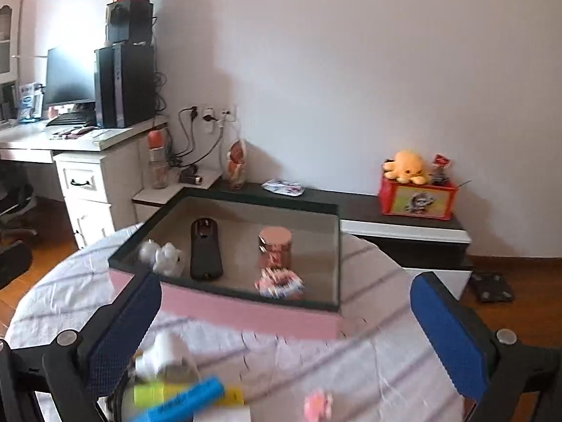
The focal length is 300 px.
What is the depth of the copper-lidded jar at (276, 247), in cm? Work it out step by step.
Actual size ≈ 4.1 cm
Edge pixels: (259, 247), (290, 247)
Size in pixels = 290 − 259 = 31 px
Depth = focal length × actual size / size in pixels = 300 × 4.1 / 31 = 39.7 cm
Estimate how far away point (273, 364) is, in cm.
26.8
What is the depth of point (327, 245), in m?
0.47
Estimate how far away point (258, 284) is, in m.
0.36
